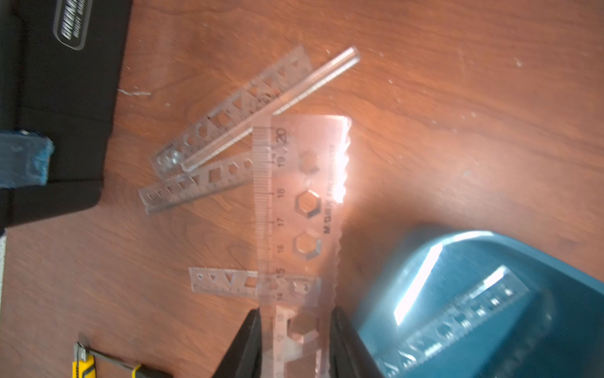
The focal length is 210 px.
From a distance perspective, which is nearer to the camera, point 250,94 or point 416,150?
point 416,150

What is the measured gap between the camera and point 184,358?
304mm

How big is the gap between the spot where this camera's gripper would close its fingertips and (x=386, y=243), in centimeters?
15.0

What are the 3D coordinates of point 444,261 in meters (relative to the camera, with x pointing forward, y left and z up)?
(0.203, -0.141, -0.063)

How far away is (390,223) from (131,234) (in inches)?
13.38

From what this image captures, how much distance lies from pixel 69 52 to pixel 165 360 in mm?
379

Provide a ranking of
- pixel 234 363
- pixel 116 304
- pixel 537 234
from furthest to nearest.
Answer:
pixel 116 304
pixel 537 234
pixel 234 363

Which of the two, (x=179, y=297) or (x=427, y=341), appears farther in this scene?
(x=179, y=297)

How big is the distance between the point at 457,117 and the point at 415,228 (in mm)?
102

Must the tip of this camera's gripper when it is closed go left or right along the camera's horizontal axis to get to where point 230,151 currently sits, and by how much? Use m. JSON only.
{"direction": "left", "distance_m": 0.078}

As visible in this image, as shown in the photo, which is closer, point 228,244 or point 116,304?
point 228,244

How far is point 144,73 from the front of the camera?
25.4 centimetres

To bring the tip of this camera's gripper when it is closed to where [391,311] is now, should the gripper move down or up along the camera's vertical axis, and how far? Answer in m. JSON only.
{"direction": "down", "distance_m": 0.067}

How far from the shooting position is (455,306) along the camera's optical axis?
0.206 meters

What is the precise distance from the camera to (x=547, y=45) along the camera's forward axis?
0.167 meters

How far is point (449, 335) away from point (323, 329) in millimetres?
213

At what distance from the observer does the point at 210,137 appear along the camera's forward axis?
246mm

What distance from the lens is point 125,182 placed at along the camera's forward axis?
0.937 feet

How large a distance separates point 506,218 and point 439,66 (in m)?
0.140

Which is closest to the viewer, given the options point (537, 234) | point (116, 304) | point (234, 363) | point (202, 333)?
point (234, 363)

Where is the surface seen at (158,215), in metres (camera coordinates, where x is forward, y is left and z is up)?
(0.280, 0.185, -0.030)

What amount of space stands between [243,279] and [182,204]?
0.118 m

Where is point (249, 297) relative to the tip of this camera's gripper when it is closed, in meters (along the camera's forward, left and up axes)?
(0.168, 0.060, -0.072)

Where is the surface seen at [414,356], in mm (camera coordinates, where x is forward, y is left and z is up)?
(222, -123, -162)

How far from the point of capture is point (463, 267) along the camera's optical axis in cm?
20.0

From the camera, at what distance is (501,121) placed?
18.0 cm

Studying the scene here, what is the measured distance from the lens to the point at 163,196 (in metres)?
0.274
